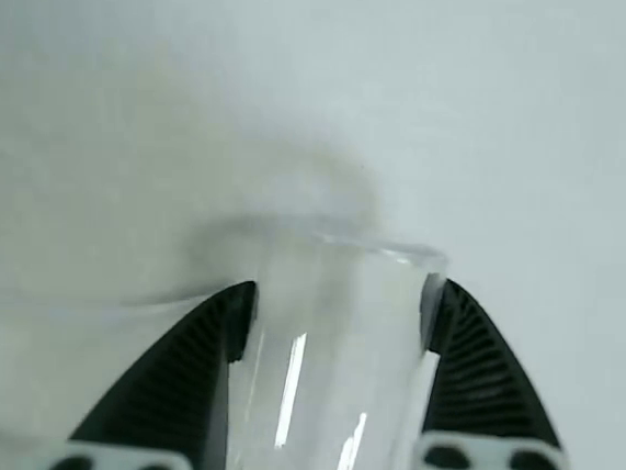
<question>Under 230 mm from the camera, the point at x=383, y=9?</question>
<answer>Yep</answer>
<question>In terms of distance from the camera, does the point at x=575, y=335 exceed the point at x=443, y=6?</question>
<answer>Yep</answer>
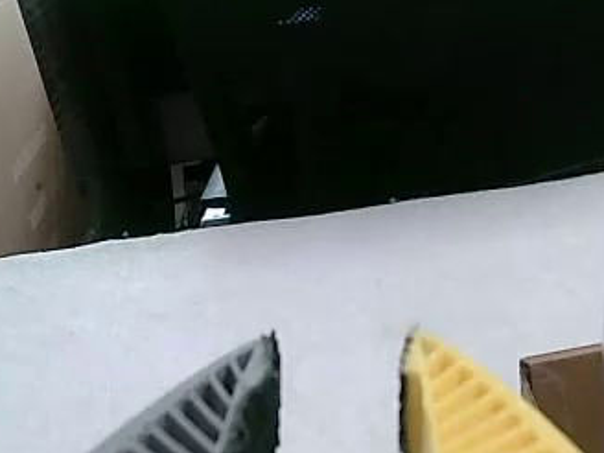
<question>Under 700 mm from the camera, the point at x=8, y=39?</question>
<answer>Nope</answer>
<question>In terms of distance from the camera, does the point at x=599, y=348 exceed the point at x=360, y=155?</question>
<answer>Nope</answer>
